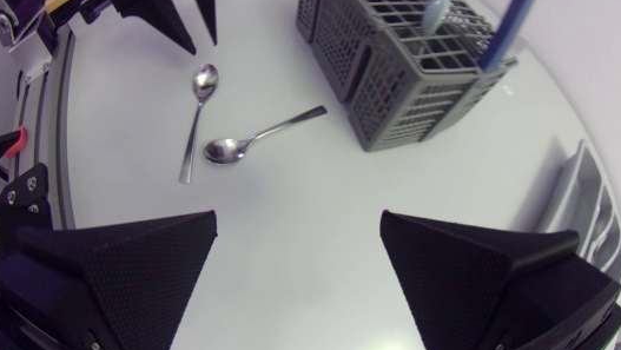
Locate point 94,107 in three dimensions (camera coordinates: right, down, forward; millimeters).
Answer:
(-258, -73, 236)

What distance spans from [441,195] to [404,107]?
0.118 meters

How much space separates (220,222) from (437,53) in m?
0.216

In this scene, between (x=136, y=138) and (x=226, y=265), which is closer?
(x=226, y=265)

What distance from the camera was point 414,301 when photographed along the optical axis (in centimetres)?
7.8

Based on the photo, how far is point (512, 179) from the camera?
0.277 m

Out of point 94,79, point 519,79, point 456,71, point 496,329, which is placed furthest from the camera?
point 519,79

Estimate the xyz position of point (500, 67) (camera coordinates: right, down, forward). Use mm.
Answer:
(159, -84, 169)

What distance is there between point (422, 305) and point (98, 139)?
0.316 meters

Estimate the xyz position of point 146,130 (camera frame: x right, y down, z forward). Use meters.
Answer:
(-0.169, -0.043, 0.237)

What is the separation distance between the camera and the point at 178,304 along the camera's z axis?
0.072 meters

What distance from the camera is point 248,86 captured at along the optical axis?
271 millimetres

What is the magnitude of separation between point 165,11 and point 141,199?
0.546ft

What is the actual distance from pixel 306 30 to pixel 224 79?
11.8 centimetres

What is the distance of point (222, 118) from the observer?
9.97 inches

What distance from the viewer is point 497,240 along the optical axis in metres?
0.050

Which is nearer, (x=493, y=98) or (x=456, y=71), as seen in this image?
(x=456, y=71)

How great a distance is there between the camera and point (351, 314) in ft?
0.665

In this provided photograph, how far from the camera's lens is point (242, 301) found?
0.196 m

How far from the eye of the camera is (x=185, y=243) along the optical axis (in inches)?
3.09

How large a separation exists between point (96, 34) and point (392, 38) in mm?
436

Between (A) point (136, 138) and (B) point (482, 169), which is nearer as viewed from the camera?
(A) point (136, 138)

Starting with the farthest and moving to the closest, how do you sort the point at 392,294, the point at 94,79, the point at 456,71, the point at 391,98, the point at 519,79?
the point at 519,79, the point at 94,79, the point at 392,294, the point at 391,98, the point at 456,71
